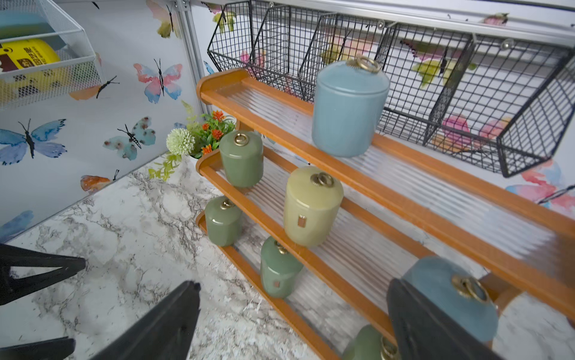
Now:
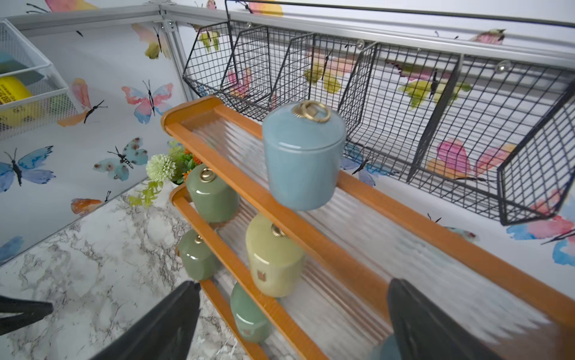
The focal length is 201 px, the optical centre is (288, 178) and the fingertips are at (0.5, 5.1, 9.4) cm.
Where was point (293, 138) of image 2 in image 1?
[348, 84]
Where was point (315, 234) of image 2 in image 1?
[359, 175]
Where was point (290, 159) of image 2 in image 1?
[345, 102]
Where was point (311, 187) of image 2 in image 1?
[361, 131]
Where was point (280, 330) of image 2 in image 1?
[315, 272]
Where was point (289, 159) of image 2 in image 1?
[345, 102]
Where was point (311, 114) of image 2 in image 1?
[366, 65]
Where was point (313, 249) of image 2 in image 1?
[362, 185]
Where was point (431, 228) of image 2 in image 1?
[455, 173]
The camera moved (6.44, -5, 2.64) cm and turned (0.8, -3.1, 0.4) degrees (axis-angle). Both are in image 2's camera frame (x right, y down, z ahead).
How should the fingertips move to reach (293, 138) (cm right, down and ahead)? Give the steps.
Match in image 1: (348, 84)
Lens distortion: small
Without the rotation = (348, 84) rotated by (-0.8, 3.1, -0.4) degrees = (359, 85)
Parallax in x = 359 - 293 = 66 px
Pixels from centre = 359 - 288 = 71 px
Depth = (focal length × move right - pixels from centre × move ahead) / parallax = (201 × 6.44 - 71 × 2.64) / 66 = (1294.44 - 187.44) / 66 = 1107 / 66 = 16.8 cm
Right of the camera ≈ 0.4 cm
Down from the camera ≈ -3.1 cm
From the fingertips = (right, down, depth) - fingertips = (0.4, -3.1, 16.8) - (0.5, 5.1, 9.4) = (-0.1, -8.2, 7.4) cm
If I closed now, would that point be between the fingertips? no
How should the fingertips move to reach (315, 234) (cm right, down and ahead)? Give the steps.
Match in image 1: (359, 175)
Lens distortion: small, but non-square pixels can throw off triangulation
Estimated depth ≈ 18.8 cm
Right of the camera ≈ 2.5 cm
Down from the camera ≈ 4.8 cm
From the fingertips = (right, down, depth) - fingertips = (2.5, 4.8, 18.8) - (0.5, 5.1, 9.4) = (2.0, -0.3, 9.4) cm
If I closed now, would that point be between the fingertips? no
